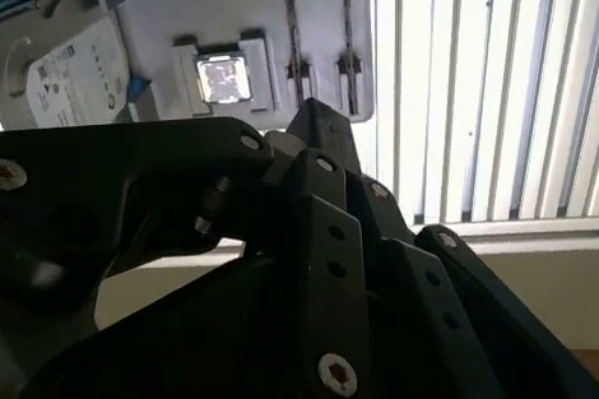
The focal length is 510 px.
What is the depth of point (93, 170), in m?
0.082
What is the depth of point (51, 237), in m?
0.067
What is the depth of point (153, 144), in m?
0.096
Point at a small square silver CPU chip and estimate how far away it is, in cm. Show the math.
Position in the image: (221, 72)
Endpoints: (199, 82), (247, 75)
Size in the image = √((247 − 199)² + (82 − 75)²) = 49 px
Real size ≈ 3.4 cm
Depth = focal length × real size ÷ size in the image = 510 × 3.4 ÷ 49 = 35.4 cm
